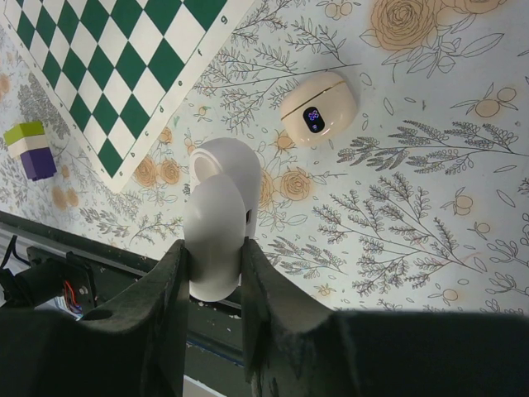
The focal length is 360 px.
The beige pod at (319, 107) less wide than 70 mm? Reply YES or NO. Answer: YES
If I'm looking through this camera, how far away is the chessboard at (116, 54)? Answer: 389 mm
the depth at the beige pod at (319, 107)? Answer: 250 mm
